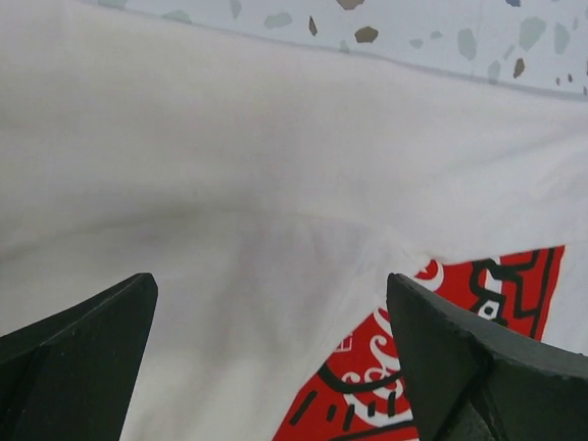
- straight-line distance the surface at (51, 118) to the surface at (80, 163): 0.021 m
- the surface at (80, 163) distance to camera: 0.174 m
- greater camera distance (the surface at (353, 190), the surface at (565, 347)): the surface at (565, 347)
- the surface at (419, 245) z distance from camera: 0.258 m
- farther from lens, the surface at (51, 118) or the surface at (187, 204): the surface at (187, 204)
